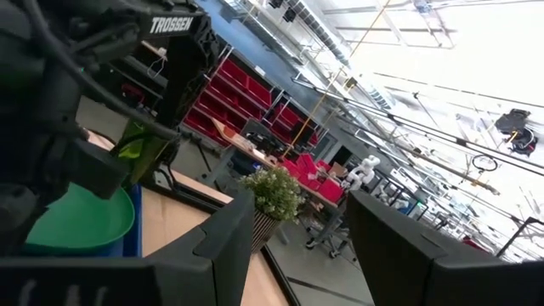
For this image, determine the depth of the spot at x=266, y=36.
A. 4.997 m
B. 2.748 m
A
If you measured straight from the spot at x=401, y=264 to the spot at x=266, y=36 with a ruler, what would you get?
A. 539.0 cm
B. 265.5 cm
A
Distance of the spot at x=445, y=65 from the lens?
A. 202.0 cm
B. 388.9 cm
B
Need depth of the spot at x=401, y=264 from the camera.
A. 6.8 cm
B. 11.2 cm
A
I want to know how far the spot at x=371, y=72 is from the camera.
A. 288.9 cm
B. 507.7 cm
B
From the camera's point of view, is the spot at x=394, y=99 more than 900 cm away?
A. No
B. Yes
A
